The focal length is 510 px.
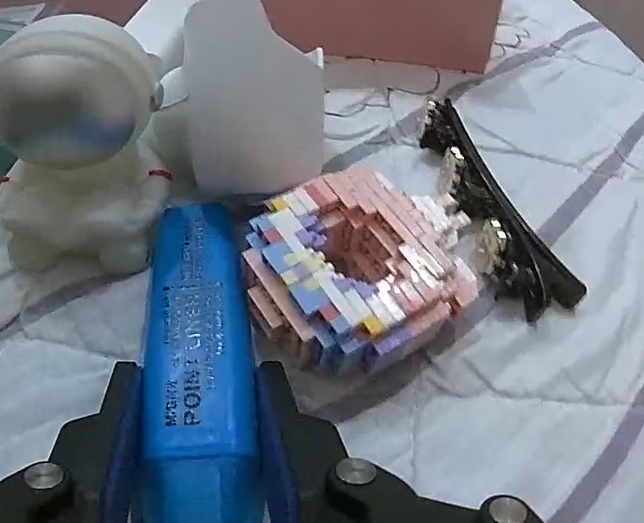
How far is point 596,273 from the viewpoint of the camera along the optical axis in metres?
0.154

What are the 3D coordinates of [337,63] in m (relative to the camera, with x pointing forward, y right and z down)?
(0.214, 0.010, -0.085)

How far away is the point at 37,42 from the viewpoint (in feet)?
0.336

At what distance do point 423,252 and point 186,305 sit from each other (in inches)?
2.30

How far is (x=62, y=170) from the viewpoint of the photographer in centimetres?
12.0

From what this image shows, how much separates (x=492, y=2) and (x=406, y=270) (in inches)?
5.82

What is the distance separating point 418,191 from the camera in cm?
16.9

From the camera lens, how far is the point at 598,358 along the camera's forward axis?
0.135 m

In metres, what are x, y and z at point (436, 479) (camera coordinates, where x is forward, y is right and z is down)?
(0.110, 0.029, 0.050)

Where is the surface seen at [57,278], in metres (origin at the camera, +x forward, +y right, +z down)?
(0.131, -0.074, 0.005)

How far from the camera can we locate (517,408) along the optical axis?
0.123 meters

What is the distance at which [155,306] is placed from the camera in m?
0.117

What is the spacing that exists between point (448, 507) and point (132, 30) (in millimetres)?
170

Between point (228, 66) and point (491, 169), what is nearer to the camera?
point (228, 66)

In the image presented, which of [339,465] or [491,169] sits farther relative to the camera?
[491,169]

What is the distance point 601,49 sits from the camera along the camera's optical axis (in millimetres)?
267

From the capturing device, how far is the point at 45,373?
0.113 metres

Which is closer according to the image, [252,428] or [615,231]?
[252,428]

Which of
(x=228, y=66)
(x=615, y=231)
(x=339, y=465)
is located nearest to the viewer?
(x=339, y=465)

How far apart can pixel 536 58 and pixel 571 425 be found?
7.70 inches

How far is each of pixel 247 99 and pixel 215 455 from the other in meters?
0.090

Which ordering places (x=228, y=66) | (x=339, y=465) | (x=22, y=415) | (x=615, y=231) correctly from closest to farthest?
(x=339, y=465) < (x=22, y=415) < (x=228, y=66) < (x=615, y=231)
